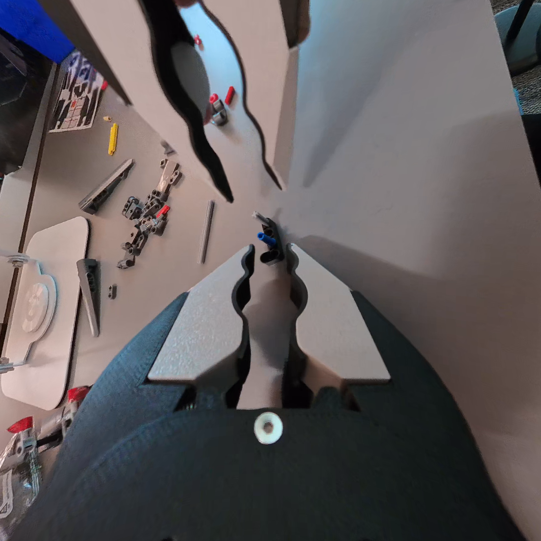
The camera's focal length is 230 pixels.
Prompt: Give an estimate of the distance between the spot at (129, 414) and the spot at (67, 518). (in inches) Digits only.
Response: 0.7

Prompt: Tell me the distance between the spot at (514, 139) and the spot at (73, 106). (in inches) Digits only.
Response: 21.8

Prompt: i need the depth for the spot at (129, 414)
(in inches) Digits only.
Response: 2.2

